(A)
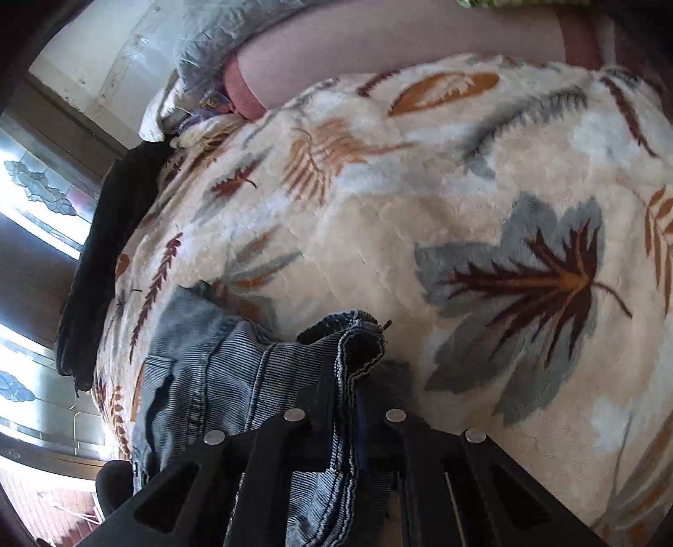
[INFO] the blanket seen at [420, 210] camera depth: 154 mm
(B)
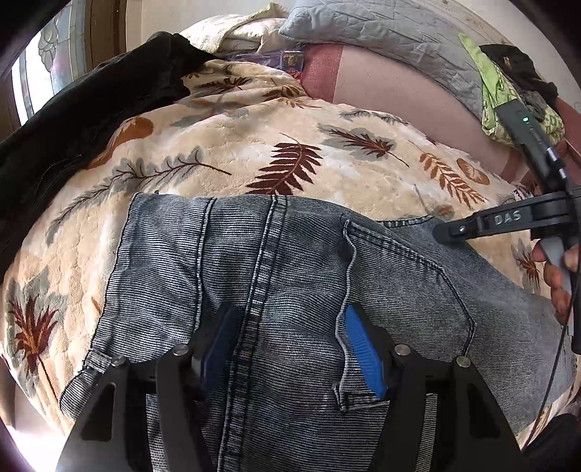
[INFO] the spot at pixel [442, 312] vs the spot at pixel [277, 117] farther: the spot at pixel [277, 117]
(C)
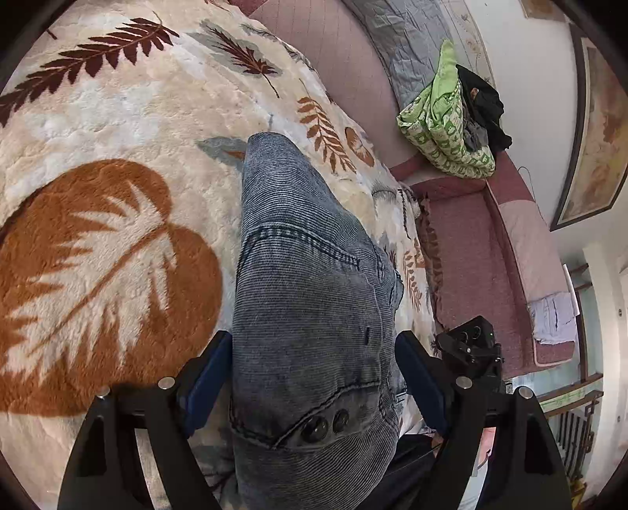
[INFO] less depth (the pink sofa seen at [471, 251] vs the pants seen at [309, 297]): the pants
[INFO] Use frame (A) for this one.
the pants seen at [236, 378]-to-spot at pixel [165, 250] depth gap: 222 mm
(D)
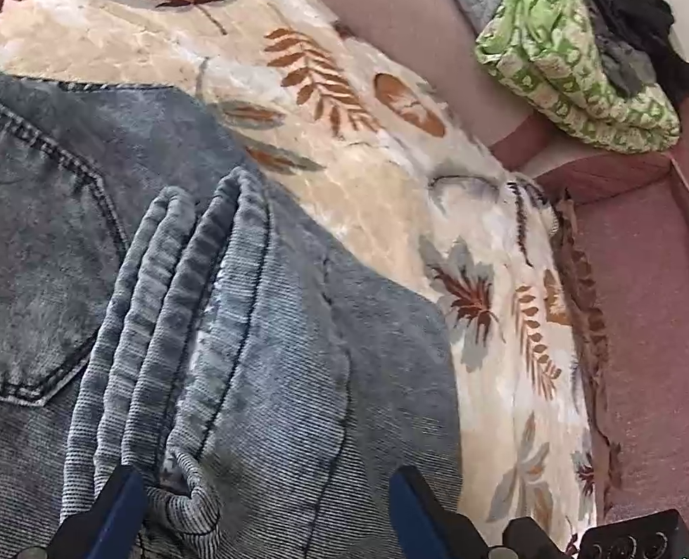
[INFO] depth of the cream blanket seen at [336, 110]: 341 mm
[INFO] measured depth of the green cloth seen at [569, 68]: 499 mm
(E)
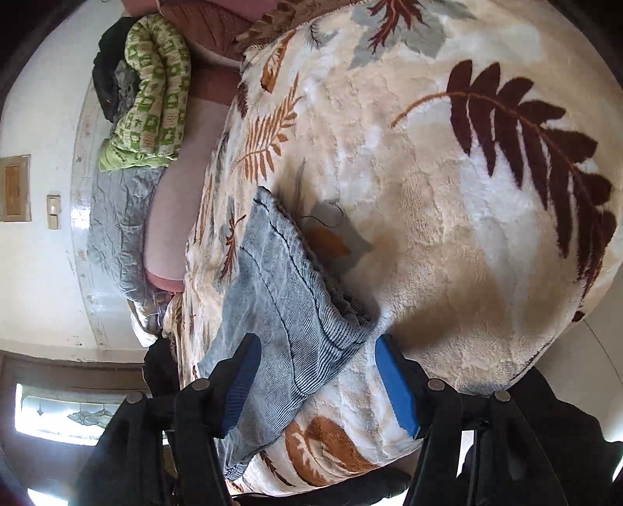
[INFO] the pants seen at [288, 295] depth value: 166 mm
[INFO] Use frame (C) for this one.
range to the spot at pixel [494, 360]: 181 mm
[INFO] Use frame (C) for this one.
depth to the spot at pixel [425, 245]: 748 mm
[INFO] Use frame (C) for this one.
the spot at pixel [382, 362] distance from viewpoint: 149 mm
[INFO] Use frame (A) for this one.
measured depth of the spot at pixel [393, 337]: 146 mm
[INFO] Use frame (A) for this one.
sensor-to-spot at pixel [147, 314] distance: 307 mm
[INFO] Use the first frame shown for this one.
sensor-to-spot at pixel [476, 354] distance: 121 mm
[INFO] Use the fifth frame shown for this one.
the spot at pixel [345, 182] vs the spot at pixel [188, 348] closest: the spot at pixel [345, 182]
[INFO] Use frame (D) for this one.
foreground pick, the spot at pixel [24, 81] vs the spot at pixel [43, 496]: the spot at pixel [43, 496]
